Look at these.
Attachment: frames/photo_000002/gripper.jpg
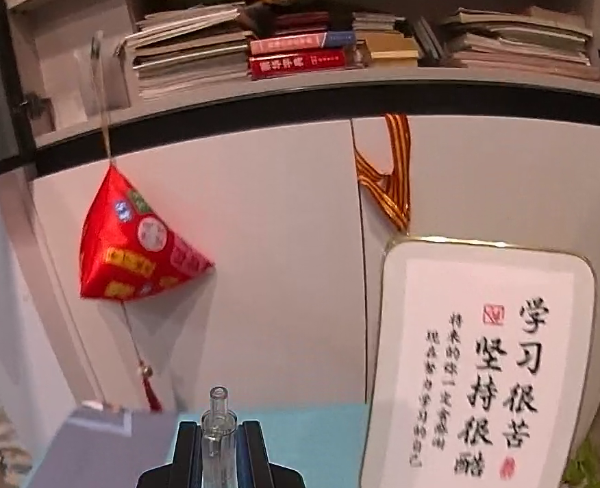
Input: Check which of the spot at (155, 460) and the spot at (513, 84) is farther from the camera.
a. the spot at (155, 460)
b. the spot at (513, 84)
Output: b
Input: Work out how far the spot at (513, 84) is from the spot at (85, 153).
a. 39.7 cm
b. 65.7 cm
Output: b
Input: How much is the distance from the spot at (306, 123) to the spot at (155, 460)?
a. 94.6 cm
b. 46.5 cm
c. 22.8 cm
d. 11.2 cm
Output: b
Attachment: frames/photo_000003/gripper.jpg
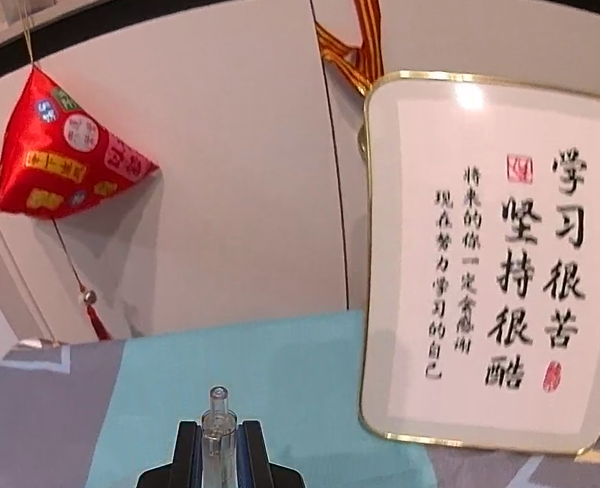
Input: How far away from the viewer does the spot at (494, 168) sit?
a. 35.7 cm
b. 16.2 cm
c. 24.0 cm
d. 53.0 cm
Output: c
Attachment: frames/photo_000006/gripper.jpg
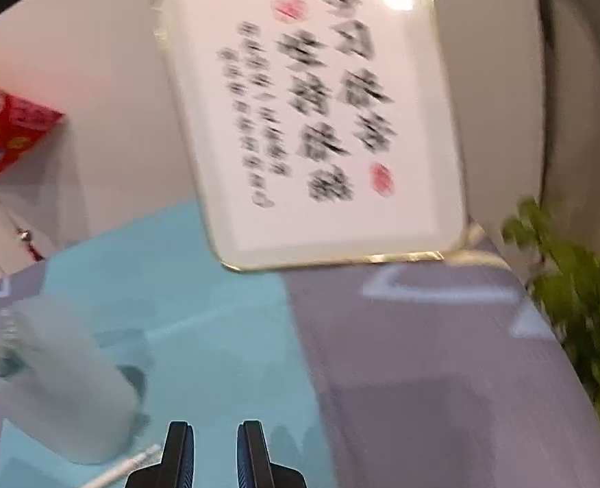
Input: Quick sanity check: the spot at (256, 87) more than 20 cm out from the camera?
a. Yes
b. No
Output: a
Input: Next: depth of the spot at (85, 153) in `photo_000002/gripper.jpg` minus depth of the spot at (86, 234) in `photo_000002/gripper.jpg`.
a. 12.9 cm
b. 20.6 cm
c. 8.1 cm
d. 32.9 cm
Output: c
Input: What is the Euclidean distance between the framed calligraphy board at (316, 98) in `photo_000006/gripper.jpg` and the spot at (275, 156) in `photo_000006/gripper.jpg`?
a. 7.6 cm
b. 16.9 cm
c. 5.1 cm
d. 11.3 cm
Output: c
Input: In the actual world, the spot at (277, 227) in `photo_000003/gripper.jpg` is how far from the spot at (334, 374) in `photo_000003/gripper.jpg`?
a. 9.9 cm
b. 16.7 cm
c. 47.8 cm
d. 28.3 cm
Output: d
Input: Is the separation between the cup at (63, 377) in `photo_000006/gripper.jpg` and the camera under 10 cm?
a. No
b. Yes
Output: a
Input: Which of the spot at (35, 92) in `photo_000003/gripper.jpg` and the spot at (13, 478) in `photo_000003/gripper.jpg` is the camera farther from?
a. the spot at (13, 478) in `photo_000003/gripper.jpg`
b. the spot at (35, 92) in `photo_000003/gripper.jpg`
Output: b
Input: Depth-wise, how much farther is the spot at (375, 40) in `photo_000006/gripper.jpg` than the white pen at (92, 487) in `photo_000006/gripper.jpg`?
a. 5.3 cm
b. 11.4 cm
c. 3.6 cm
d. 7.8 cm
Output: a
